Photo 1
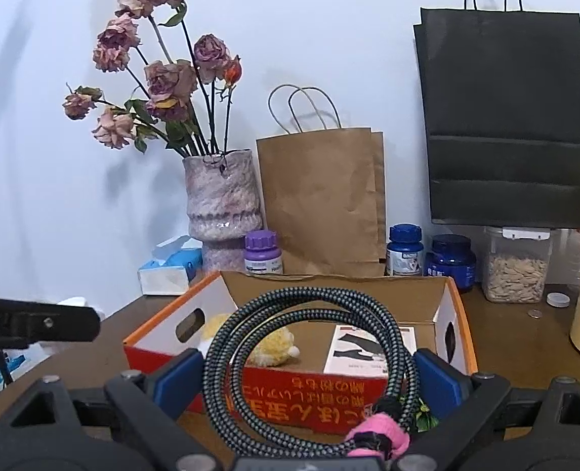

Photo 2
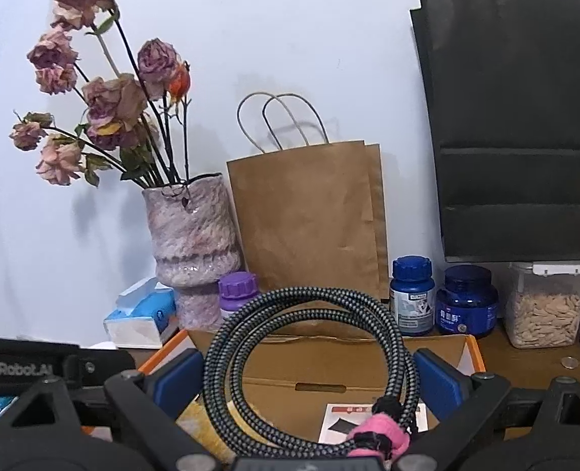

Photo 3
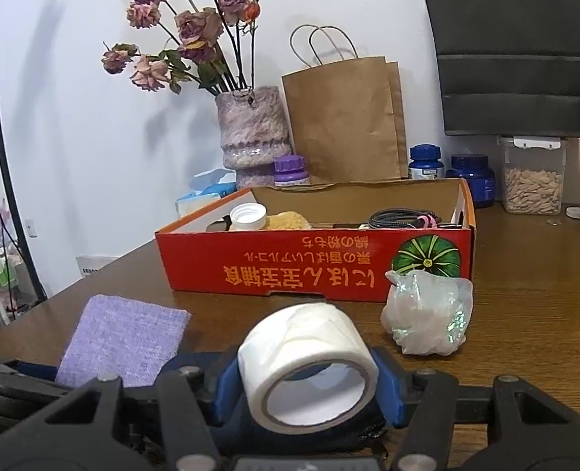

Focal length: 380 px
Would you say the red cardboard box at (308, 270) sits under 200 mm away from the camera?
no
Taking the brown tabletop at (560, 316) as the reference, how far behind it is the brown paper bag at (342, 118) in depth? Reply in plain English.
371 mm, approximately.
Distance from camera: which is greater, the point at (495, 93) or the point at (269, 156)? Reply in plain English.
The point at (269, 156) is further.
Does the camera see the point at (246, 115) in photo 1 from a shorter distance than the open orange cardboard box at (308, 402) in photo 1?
no
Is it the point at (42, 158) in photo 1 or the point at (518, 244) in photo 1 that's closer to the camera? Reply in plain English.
Pretty sure it's the point at (518, 244) in photo 1.
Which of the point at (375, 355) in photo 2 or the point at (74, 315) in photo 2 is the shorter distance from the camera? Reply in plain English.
Should be the point at (375, 355) in photo 2.
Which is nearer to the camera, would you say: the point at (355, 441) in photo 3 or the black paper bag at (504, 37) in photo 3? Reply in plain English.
The point at (355, 441) in photo 3, I think.
